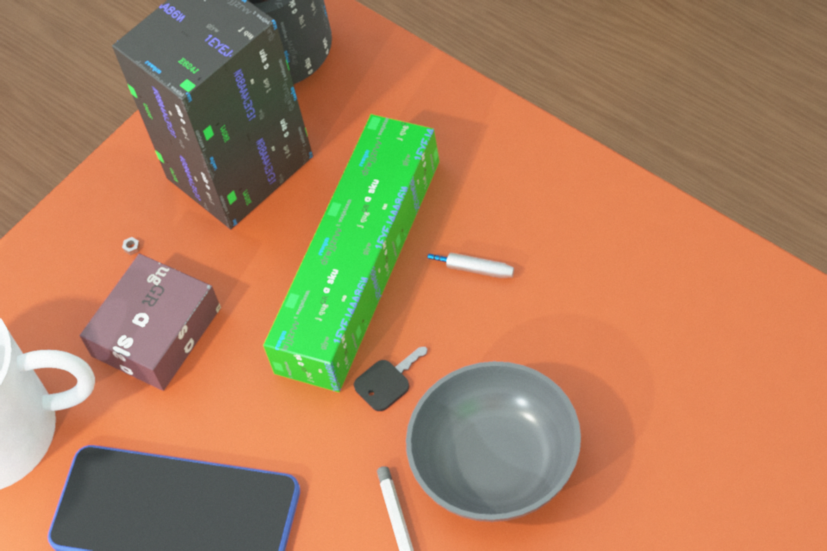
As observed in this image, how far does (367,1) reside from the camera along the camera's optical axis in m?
2.301

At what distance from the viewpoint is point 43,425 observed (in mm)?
1015

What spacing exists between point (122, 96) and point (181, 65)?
1.300m

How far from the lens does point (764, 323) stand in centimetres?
101.7

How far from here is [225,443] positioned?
101.5 centimetres

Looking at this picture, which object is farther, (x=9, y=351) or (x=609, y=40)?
(x=609, y=40)

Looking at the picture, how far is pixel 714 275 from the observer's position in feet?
3.408

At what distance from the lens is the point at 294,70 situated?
3.727ft

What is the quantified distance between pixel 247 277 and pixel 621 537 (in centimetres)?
29.5

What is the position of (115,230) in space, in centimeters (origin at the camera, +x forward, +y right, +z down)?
(110.8, -19.7, -3.0)

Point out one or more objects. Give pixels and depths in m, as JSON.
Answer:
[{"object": "key", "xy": [386, 381], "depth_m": 1.021}, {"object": "mug", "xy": [32, 404], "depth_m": 0.996}]

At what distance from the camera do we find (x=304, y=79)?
1.156m

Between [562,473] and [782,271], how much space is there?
0.198m

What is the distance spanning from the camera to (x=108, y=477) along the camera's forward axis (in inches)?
39.49

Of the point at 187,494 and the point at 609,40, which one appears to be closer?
the point at 187,494

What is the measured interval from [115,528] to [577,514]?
0.887ft

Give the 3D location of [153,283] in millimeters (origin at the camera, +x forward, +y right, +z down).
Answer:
(1047, -162, 5)

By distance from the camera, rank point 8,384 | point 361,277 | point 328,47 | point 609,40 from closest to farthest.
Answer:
1. point 8,384
2. point 361,277
3. point 328,47
4. point 609,40
